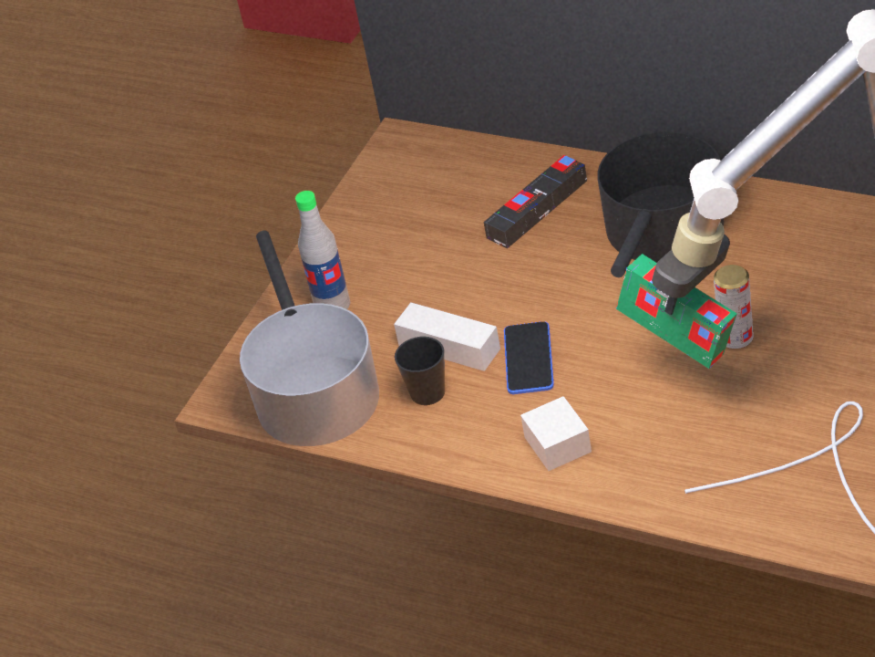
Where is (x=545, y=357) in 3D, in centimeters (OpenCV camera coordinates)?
(16.8, 4.5, 324.8)

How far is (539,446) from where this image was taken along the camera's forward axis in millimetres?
3078

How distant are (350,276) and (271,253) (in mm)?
187

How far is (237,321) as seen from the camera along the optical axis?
15.482 feet

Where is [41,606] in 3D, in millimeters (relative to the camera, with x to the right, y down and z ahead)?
(-794, 556, 4191)

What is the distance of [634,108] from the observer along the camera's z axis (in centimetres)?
350.0

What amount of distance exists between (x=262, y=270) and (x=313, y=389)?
5.194ft

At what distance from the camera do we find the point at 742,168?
9.285ft

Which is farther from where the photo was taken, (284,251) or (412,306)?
(284,251)

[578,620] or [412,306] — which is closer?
[412,306]

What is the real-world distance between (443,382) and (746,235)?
1.884 ft

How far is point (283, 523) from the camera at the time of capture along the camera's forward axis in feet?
13.955

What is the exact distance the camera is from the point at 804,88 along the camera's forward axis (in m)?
2.776

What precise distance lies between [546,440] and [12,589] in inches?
62.87

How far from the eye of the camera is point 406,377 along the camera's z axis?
3.180 metres

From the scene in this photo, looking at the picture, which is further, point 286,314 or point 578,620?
point 578,620

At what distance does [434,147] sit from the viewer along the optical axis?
368.2 centimetres
